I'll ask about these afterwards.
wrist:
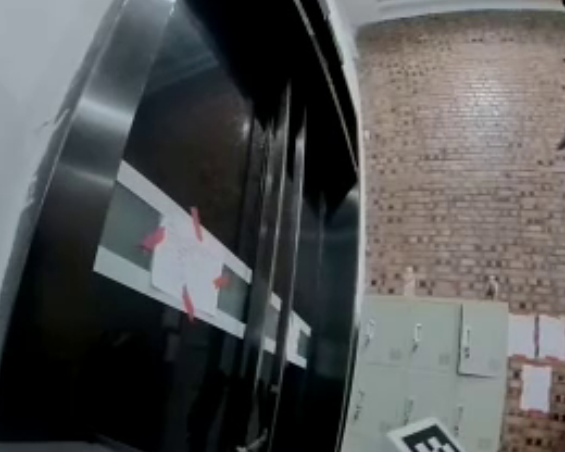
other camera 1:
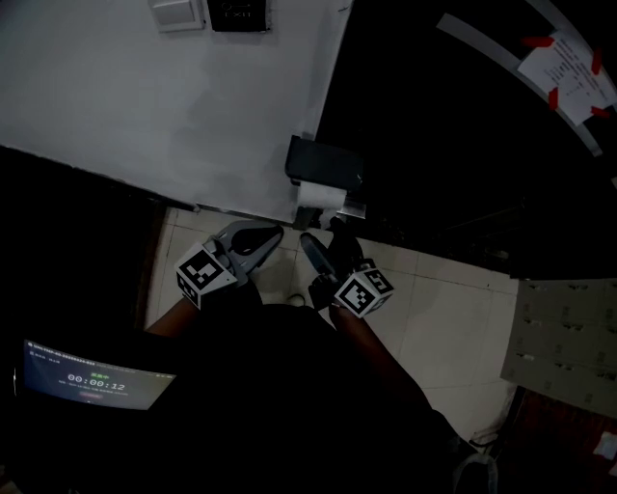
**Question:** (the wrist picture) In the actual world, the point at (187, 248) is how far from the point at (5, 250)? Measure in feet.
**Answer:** about 2.0 feet

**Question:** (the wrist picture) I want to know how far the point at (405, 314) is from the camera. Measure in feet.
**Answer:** about 7.3 feet

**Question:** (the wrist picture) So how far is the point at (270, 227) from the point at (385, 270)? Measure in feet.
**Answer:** about 5.0 feet

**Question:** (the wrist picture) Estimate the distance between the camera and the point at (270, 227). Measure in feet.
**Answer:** about 4.1 feet

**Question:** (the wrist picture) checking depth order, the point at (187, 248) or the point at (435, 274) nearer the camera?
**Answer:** the point at (187, 248)

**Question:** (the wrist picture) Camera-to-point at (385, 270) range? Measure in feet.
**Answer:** about 8.2 feet

